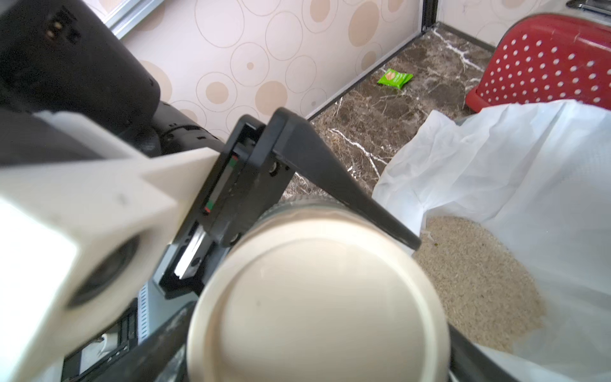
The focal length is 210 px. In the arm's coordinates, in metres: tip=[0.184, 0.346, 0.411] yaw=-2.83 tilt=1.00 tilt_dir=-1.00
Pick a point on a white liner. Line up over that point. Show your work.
White liner: at (529, 181)
Spot straight below the gripper: (305, 311)
Error right in the picture ≈ 0.201 m
Error up in the picture ≈ 0.128 m
Picture right, in the arm's axes = (cos(yaw), sin(yaw)) = (cos(-2.83), sin(-2.83)) = (-0.952, -0.307)
Picture up, in the arm's axes = (-sin(yaw), cos(yaw)) = (0.307, -0.952)
Move = error right · picture right + error up · picture up = 0.201 · (-0.952, -0.307) + 0.128 · (0.307, -0.952) = (-0.152, -0.184) m
Target = tip + move = (0.184, 0.346) + (-0.152, -0.184) = (0.032, 0.162) m
Length of the move = √((-0.152)² + (-0.184)²) = 0.239 m
Lined up before the move (within 0.02 m)? 0.239 ≥ 0.02, so no
